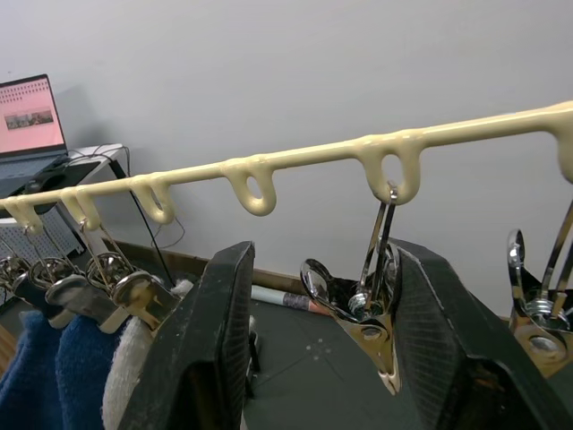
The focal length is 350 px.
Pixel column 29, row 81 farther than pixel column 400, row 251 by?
0.899 m.
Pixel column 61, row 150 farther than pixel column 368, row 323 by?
0.905 m.
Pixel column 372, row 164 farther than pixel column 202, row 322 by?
0.029 m.
